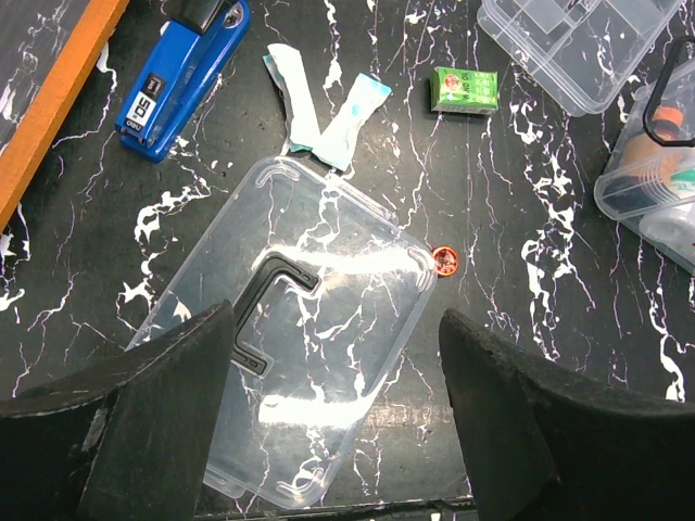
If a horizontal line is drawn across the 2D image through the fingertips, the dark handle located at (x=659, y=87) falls above it.
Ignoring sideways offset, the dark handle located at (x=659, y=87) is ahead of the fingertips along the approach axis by 0.25 meters.
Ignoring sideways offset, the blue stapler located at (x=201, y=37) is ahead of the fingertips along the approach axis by 0.22 meters.
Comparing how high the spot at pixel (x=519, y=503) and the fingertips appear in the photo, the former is lower.
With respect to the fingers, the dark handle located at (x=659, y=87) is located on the right.
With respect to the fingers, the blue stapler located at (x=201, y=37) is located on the left.
